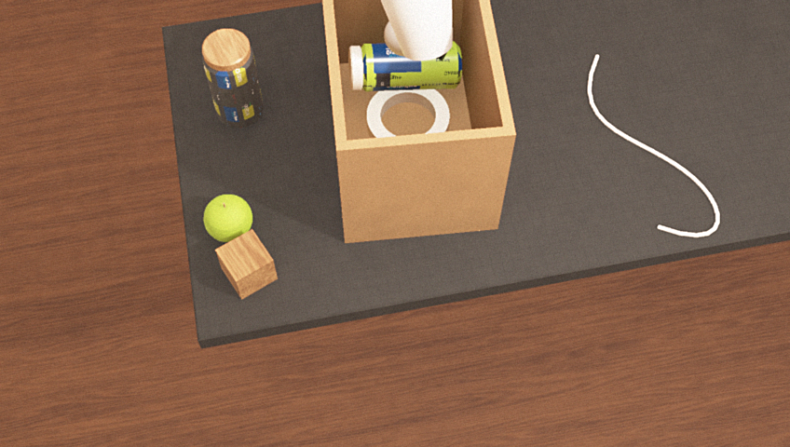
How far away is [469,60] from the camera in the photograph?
1342 millimetres

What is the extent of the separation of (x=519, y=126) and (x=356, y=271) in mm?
314

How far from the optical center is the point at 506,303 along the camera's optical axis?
2.240 metres

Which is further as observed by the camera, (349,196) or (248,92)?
(248,92)

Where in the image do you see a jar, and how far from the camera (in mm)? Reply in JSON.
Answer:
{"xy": [232, 77], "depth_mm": 1278}

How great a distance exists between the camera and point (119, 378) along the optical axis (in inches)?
84.78

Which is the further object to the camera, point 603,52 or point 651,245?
point 603,52

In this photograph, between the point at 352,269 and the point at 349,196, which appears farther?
the point at 352,269

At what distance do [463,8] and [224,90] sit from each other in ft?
1.111

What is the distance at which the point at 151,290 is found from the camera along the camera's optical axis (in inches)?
88.74

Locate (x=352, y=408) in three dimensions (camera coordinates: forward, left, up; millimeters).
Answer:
(2122, 90, -391)

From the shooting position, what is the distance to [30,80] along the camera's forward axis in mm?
2534

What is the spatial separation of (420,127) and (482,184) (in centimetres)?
20.9

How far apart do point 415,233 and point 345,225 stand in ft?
0.316

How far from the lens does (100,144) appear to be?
244.1 centimetres

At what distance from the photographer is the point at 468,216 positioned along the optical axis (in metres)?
1.270

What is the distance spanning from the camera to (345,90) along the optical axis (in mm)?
1411

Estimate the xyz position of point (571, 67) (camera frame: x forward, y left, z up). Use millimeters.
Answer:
(1435, -253, 223)
